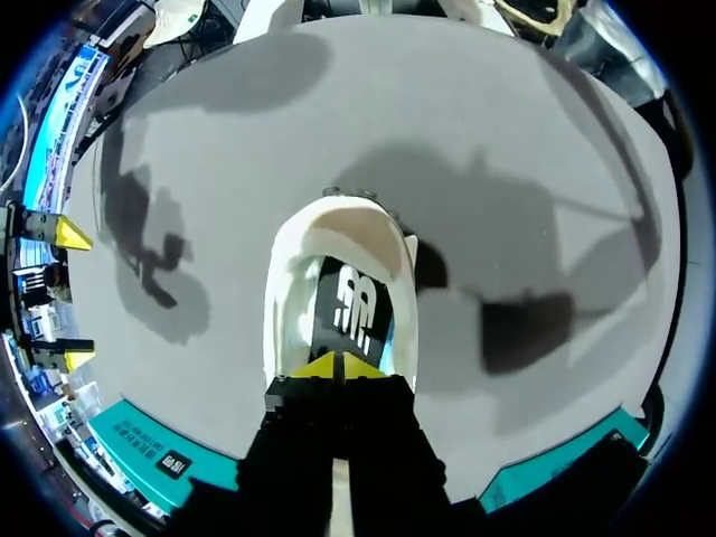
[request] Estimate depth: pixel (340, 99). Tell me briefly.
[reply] Close to 181 mm.
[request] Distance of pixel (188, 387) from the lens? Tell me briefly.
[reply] Close to 241 mm.
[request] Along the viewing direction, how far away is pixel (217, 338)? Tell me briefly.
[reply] The depth is 222 mm.
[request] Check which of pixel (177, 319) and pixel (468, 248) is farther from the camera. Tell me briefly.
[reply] Pixel (177, 319) is further.
